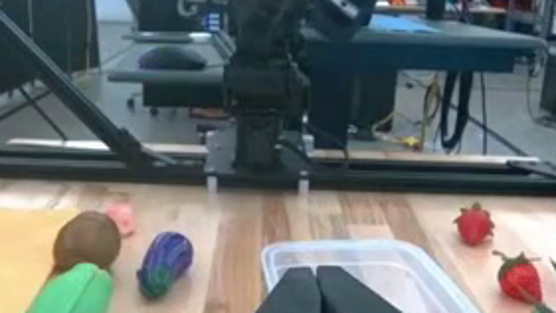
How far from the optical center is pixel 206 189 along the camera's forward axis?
2.468ft

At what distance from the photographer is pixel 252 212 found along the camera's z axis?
0.684 metres

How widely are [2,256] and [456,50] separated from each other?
90.2 cm

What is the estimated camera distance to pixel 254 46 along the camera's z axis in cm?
69.6

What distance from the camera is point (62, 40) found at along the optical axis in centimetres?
536.0

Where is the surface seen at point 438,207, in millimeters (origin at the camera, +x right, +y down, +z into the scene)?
(180, 58, 734)

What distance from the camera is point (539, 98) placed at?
214.25 inches

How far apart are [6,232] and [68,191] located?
0.168 meters

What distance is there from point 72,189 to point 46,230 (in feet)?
0.573

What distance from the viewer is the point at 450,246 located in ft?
2.041

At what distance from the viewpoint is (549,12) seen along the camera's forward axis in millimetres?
5045

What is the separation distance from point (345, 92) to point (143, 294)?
72.3cm

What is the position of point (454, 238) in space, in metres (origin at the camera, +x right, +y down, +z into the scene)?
(0.174, 0.082, 0.645)

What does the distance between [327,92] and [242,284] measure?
0.657 m

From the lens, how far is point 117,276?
1.745 feet

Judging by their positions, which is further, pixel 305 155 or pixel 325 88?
pixel 325 88

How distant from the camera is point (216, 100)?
44.90 inches

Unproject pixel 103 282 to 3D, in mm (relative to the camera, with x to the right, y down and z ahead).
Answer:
(-122, 88, 443)

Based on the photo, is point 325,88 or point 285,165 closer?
point 285,165

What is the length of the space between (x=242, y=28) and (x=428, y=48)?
1.904 ft
